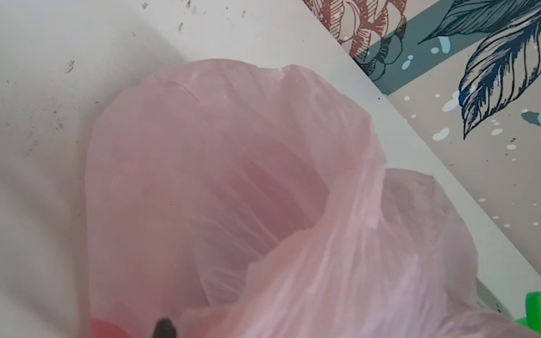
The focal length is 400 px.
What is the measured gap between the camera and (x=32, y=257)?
0.650ft

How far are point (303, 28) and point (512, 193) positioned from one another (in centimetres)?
49.4

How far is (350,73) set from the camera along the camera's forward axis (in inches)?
24.65

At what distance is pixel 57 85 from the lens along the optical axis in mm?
237

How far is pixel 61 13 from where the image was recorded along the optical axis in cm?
25.5

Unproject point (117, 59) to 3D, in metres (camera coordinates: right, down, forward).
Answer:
(-0.116, -0.078, 0.284)

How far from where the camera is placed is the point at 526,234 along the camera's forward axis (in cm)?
88.8

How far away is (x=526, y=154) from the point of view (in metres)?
0.766

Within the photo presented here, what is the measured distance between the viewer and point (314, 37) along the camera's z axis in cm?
57.6

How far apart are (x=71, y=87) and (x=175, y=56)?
11.2cm

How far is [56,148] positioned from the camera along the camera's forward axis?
0.225 m

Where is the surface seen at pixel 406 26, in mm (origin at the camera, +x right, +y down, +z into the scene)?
(191, -198, 629)

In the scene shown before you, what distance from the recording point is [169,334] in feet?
0.288

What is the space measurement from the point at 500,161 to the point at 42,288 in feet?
2.505

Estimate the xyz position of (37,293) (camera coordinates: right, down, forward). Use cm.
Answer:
(-12.0, 6.1, 19.6)
